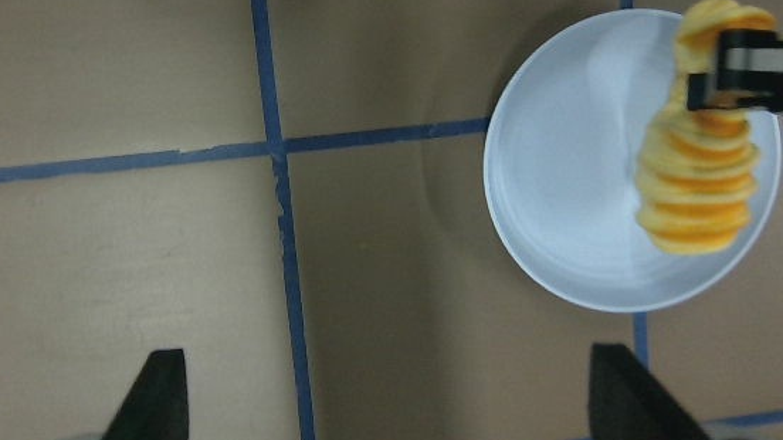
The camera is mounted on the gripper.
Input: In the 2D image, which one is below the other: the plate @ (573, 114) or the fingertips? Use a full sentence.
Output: In the 2D image, the fingertips are below the plate @ (573, 114).
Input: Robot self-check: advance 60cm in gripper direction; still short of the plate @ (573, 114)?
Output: No
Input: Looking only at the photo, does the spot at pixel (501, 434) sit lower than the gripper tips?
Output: Yes.
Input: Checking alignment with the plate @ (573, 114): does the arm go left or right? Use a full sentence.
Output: Compared with the jaws, the plate @ (573, 114) is off to the right.
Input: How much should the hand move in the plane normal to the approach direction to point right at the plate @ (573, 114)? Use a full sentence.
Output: To center the plate @ (573, 114) on the tool axis, the gripper moves 14.7cm right and 3.1cm up.
